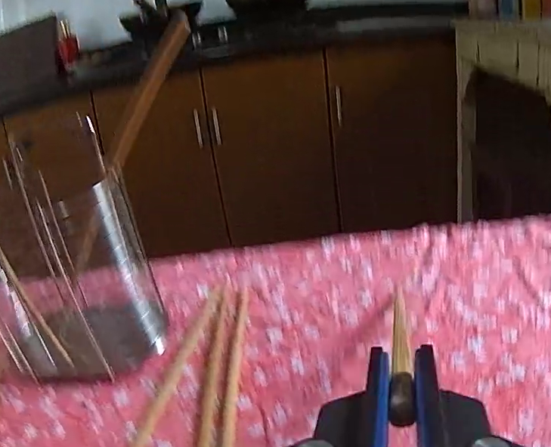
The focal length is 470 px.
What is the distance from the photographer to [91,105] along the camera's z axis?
1.365 meters

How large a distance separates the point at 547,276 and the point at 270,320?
224mm

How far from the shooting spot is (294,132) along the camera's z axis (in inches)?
54.81

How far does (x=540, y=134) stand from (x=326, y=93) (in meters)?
0.645

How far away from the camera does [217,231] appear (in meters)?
1.542

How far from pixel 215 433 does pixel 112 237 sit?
0.131 metres

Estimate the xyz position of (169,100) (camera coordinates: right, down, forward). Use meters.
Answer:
(-0.334, -0.368, 1.357)

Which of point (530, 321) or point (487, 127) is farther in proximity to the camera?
point (487, 127)

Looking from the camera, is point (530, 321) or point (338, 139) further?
point (338, 139)

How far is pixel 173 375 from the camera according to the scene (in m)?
0.296

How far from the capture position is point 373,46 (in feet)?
4.158

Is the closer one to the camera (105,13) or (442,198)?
(442,198)

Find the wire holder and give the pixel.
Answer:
(63, 277)

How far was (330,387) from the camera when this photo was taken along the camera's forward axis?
268mm

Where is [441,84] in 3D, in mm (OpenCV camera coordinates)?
(486, -429, 1303)

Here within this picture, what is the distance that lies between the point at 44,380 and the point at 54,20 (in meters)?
1.899

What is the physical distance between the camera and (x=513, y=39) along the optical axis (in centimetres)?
79.7

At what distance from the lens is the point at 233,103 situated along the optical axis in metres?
1.358
